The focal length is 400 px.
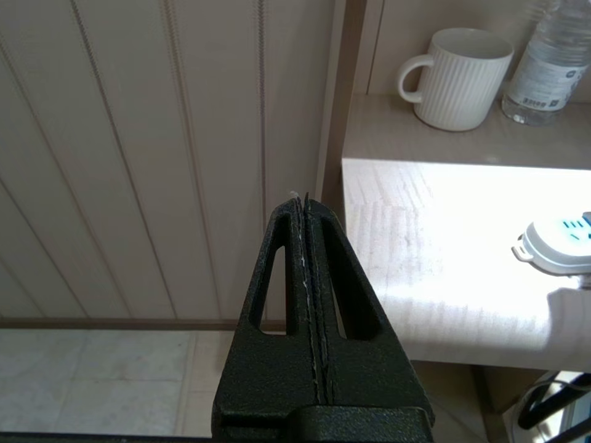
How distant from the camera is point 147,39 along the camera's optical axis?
542 millimetres

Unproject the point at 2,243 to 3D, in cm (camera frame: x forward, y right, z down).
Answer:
(82.9, -64.2, 4.8)

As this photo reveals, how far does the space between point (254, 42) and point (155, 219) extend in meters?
0.409

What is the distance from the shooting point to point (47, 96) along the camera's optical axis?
59.3cm

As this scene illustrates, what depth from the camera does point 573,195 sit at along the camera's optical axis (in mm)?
445

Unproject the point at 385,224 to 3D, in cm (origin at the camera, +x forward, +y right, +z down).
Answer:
(40.3, 8.7, 0.3)

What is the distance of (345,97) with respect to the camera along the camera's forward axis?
403 mm

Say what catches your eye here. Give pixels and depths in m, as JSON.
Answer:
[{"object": "white ribbed mug", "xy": [457, 80], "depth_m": 0.472}]

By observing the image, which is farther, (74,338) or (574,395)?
(74,338)

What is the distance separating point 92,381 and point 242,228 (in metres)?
0.584

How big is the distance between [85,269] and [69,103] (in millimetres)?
436

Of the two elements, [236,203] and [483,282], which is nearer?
[483,282]

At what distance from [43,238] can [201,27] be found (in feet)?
1.912

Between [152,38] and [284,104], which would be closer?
[152,38]

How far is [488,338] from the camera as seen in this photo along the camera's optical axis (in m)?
0.349

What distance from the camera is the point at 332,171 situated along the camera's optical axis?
0.471m

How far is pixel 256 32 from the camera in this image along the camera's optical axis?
54.2cm

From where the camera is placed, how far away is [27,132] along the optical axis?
0.637m
